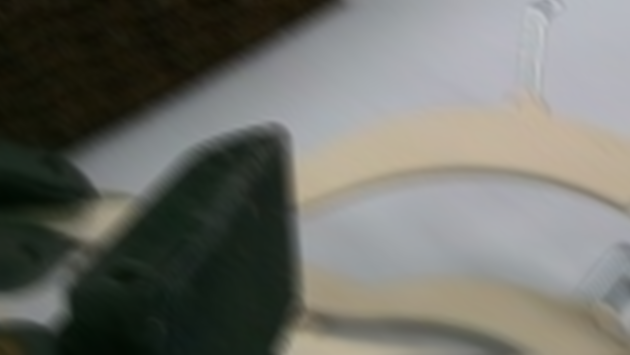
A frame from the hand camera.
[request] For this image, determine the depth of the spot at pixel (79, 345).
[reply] roughly 7.3 centimeters
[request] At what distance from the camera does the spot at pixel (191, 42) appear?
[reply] roughly 35.5 centimeters
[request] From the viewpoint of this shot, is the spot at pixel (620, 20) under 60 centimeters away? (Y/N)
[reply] Y
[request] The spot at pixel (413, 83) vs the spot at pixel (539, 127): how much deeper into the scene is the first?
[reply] roughly 14.4 centimeters
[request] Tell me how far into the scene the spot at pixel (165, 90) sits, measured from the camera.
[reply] roughly 36.1 centimeters
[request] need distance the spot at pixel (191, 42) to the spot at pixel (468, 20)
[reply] roughly 12.1 centimeters
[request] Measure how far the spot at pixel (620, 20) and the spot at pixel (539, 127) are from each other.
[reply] roughly 16.9 centimeters
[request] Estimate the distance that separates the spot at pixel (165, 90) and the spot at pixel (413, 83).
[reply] roughly 10.5 centimeters
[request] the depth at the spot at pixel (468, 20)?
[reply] roughly 36.0 centimeters
